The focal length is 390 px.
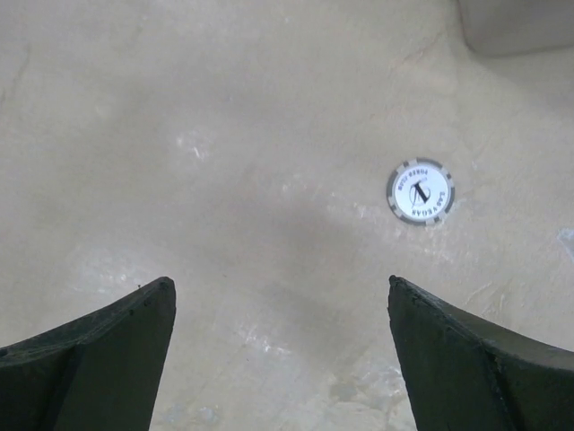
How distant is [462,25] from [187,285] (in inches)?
9.00

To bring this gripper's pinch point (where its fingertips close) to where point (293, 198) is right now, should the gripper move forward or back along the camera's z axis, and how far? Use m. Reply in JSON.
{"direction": "forward", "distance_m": 0.091}

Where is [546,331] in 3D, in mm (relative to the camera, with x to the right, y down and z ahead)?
(157, 70, 233)

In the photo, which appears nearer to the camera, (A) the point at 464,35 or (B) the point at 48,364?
(B) the point at 48,364

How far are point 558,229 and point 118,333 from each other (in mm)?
247

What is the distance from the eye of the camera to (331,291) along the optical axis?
0.238 metres

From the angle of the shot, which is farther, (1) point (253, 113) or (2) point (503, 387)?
(1) point (253, 113)

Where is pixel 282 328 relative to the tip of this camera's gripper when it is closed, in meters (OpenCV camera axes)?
(-0.001, 0.041, 0.093)

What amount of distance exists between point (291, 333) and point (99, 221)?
139 mm

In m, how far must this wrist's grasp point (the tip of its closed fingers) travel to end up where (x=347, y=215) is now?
0.102

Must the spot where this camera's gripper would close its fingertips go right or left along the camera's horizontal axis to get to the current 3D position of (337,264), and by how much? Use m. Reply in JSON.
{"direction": "right", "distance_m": 0.033}

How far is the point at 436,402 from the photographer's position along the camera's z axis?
0.333 ft

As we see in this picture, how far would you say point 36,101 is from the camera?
24.5cm

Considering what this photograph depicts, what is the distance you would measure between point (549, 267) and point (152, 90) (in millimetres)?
265

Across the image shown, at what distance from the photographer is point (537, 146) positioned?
0.232 metres

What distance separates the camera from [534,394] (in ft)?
0.205

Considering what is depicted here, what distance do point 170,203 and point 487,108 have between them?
0.658 feet

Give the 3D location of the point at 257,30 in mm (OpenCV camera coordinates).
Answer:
(-18, -112, 238)

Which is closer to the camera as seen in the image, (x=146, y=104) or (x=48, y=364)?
(x=48, y=364)

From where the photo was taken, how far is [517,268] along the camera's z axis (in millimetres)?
233

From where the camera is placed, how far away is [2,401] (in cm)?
5.6

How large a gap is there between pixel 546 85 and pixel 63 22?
298mm

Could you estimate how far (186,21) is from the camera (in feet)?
0.786

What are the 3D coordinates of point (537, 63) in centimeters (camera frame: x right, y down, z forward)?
(14.9, -9.0, 23.1)

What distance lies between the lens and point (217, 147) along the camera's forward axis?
0.240 meters
